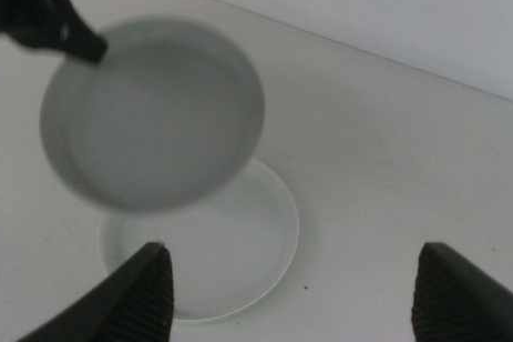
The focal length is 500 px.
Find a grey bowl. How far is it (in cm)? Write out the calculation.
Position in the image: (154, 114)
Opposite edges: (66, 183), (240, 50)
Apparent size = √((240 - 66)² + (183 - 50)²) = 219 px
Real size ≈ 18.3 cm
Depth = focal length × real size / apparent size = 500 × 18.3 / 219 = 41.8 cm
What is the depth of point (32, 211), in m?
0.519
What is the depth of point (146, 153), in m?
0.427
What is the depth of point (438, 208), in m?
0.515
